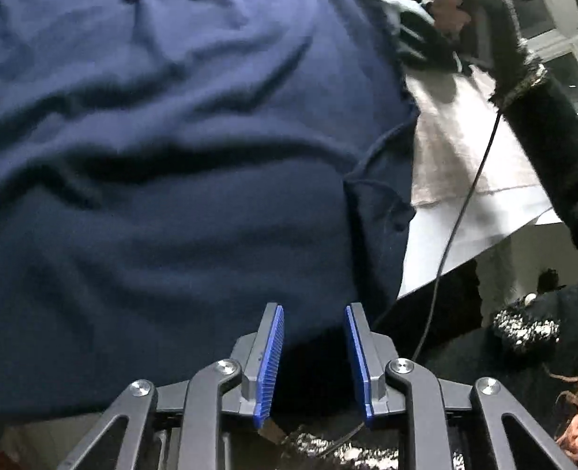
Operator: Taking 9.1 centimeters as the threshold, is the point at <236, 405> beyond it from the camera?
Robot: no
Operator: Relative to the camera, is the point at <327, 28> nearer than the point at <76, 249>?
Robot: no
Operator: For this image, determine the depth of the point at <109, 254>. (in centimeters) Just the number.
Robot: 12.9
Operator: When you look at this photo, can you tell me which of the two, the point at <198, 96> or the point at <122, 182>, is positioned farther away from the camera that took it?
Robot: point at <198, 96>
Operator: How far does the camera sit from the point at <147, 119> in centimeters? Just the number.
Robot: 14.1
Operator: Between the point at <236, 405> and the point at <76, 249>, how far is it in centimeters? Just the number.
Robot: 11.5
